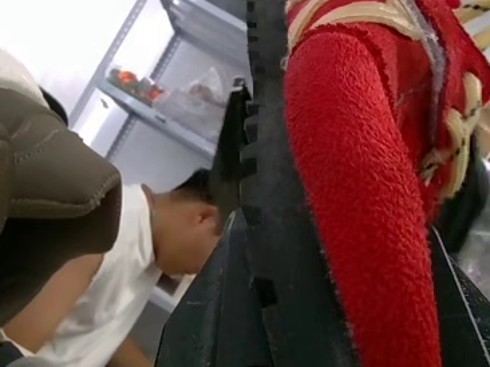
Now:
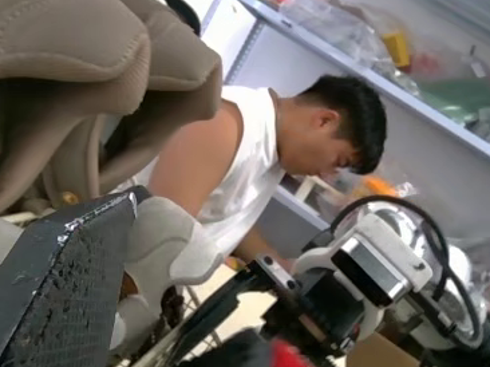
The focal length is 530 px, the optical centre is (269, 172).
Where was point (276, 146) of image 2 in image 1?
[152, 246]
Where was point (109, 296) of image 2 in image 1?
on the gripper
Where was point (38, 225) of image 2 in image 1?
on the gripper
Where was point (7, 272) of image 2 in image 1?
on the gripper
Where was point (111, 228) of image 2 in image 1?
on the gripper
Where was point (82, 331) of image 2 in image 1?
on the gripper
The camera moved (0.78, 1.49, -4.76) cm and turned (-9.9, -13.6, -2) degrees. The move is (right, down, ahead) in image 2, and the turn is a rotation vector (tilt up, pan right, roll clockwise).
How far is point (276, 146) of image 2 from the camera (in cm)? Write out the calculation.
Match in image 1: (152, 246)
Lens distortion: small
Corrected for the turn = (152, 246) rotated by (9.9, 13.6, 2) degrees = (280, 151)
Shift in y = 151 − 146 = 5 px, too small to triangulate
Depth ≈ 114.4 cm
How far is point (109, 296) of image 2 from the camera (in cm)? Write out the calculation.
Match in image 1: it moves with the camera, so can't triangulate
Depth ≈ 9.0 cm
